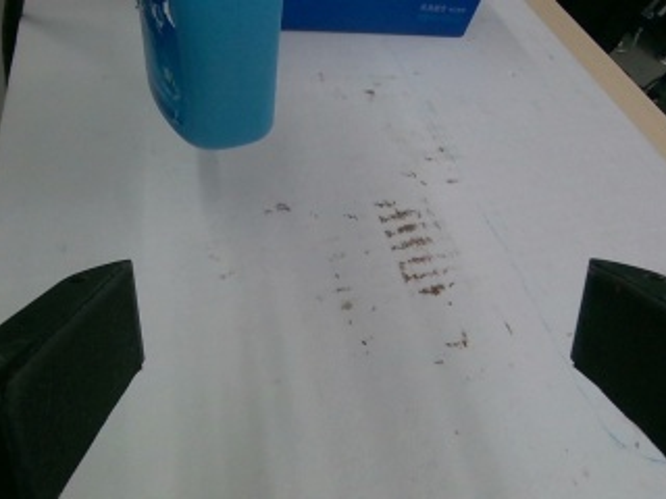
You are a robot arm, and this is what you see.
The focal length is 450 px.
(1) Which of the smudges seen at 411,244 and pixel 65,252 is at the greater distance from the camera?
Solution: For the smudges seen at 411,244 versus pixel 65,252, the deeper object is the smudges seen at 411,244.
(2) Compute the depth of the bottle seen at 215,67 in camera coordinates. (in centimetres)
Solution: The distance between the lens and the bottle seen at 215,67 is 15.8 cm.
(3) Pixel 664,171: more than 20 cm from the lens or not?
Solution: yes
(4) If I'm looking through this camera, how far away is pixel 284,306? (in centimetres)
Solution: Looking through the camera, pixel 284,306 is about 24.2 cm away.
(5) Please report the distance between the lens and pixel 400,219. (in centimetres)
Solution: In camera coordinates, pixel 400,219 has a depth of 29.4 cm.
(6) Work out which of pixel 494,215 and pixel 336,36 is closer to the camera.
Solution: Of pixel 494,215 and pixel 336,36, the shallower in depth is pixel 494,215.
(7) Find the depth of pixel 550,381. (in centimetres)
Solution: Pixel 550,381 has a depth from the camera of 25.1 cm.
